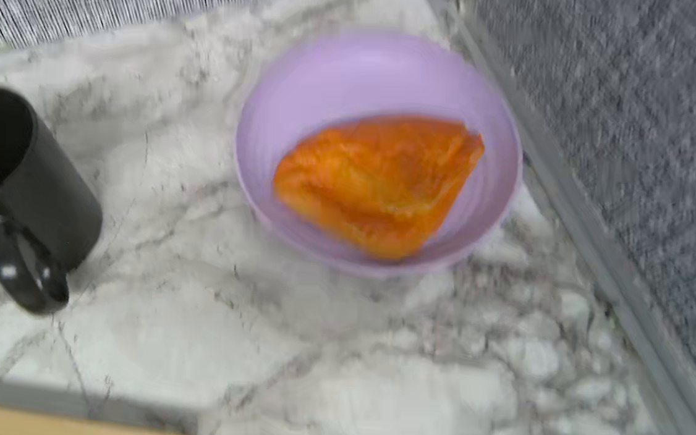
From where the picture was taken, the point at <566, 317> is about 0.306 m away.
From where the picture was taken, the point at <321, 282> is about 0.282 m away.
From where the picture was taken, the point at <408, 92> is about 0.371 m away.
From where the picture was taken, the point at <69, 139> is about 0.311 m away.
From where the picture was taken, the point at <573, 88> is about 0.394 m away.
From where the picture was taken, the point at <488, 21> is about 0.459 m away.
